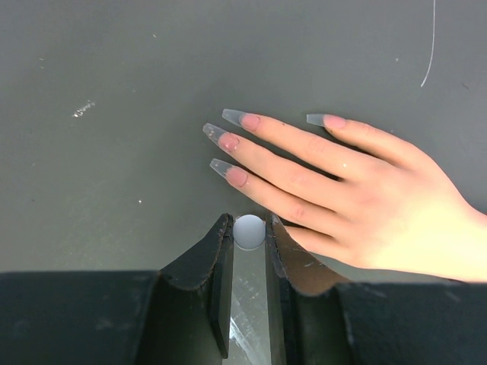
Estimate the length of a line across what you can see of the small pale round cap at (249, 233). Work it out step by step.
True size ≈ 1.7 cm
Edges: (249, 214), (249, 250)
Size in pixels = 250 − 214 = 36 px
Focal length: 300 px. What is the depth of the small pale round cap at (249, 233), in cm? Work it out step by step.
Distance = focal length × true size ÷ size in pixels = 300 × 1.7 ÷ 36 = 14.2 cm
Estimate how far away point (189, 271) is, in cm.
8.1
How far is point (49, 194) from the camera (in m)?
0.16
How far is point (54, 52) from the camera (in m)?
0.16
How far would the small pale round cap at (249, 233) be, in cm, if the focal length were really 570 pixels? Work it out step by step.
Distance = focal length × true size ÷ size in pixels = 570 × 1.7 ÷ 36 = 26.9 cm
